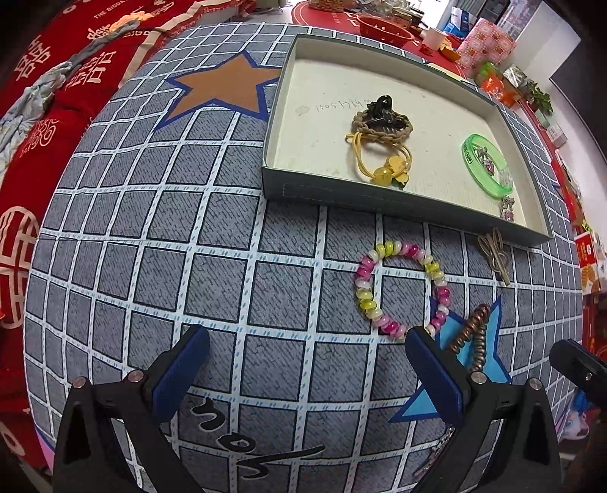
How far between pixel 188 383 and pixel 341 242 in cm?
11.5

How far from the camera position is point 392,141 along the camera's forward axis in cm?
15.6

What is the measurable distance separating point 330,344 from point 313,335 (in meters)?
0.01

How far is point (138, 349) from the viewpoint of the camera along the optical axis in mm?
112

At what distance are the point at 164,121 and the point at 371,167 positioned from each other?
0.608ft

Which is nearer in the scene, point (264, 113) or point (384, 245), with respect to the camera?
point (384, 245)

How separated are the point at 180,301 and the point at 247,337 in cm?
4.6

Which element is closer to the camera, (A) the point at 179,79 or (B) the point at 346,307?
(B) the point at 346,307

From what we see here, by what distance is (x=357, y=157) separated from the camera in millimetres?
147

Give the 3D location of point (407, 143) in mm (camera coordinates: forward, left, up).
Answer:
(172, -87, 101)

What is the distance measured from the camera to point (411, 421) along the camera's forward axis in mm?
119

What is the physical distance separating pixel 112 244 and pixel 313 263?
145mm

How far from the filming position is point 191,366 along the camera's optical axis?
87mm

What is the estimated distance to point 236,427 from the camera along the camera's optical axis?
0.355 feet

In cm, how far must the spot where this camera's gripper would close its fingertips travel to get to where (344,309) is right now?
2.3

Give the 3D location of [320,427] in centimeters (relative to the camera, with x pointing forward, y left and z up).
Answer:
(11.4, -0.9, -10.0)

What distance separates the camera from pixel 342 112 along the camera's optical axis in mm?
172

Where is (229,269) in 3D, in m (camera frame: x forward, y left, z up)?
(0.132, 0.045, -0.006)

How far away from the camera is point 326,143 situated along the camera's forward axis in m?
0.16

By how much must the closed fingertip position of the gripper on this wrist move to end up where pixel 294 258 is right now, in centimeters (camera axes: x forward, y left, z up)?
(0.8, 0.7, 3.6)

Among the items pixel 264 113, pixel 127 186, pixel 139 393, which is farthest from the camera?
pixel 264 113

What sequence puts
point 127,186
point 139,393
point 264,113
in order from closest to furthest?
point 139,393 < point 127,186 < point 264,113

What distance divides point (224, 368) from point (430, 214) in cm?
16.2

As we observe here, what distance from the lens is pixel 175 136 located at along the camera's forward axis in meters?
0.15

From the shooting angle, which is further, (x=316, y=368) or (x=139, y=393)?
(x=316, y=368)

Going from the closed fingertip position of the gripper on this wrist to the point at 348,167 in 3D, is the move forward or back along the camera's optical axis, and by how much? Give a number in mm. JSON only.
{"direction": "forward", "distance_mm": 26}

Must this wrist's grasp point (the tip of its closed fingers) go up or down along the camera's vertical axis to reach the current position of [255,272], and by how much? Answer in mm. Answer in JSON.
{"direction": "up", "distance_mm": 27}
